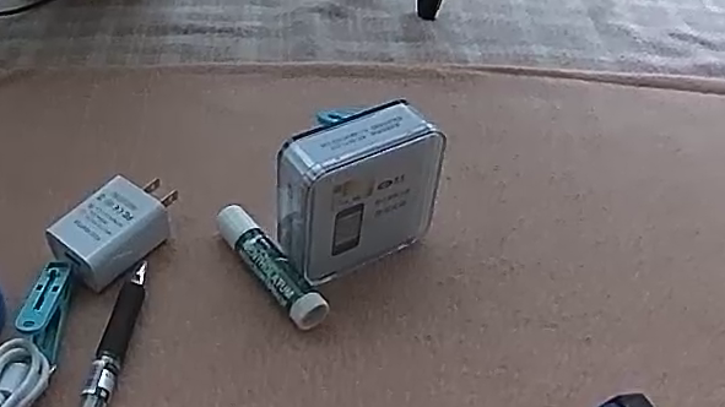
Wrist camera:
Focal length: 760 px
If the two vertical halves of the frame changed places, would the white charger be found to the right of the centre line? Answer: yes
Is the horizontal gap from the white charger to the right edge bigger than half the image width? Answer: yes
